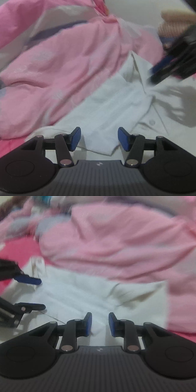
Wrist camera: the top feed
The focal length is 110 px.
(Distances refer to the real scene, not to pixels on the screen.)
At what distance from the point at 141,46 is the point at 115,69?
0.402ft

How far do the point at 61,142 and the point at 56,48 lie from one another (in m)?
0.266

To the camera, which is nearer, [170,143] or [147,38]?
[170,143]

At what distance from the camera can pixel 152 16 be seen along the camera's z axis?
3.178ft

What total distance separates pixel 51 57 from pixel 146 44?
0.273 meters

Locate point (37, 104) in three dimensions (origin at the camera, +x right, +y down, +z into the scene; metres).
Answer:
(-0.121, 0.012, 0.203)

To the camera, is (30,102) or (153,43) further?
(153,43)

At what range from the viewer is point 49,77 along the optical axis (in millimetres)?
223

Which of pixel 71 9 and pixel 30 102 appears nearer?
pixel 30 102

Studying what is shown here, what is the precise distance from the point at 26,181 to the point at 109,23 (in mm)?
370

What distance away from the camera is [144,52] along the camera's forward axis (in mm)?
279

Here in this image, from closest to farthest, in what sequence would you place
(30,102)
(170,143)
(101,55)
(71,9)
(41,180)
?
(41,180), (170,143), (30,102), (101,55), (71,9)

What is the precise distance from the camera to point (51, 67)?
24.9cm

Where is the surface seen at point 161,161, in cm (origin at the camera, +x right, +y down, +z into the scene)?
(4.0, 3.9, 5.3)

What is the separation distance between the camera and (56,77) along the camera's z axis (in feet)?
0.715

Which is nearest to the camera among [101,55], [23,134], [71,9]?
[23,134]

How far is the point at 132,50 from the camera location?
0.891ft

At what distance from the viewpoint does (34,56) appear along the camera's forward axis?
0.255 m

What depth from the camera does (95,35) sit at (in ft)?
0.874

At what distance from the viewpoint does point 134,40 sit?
0.938 ft

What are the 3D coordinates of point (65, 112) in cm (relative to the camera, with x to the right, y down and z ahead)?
(-6.0, 2.6, 19.8)

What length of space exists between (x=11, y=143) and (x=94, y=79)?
0.727ft

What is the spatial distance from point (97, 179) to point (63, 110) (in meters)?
0.168
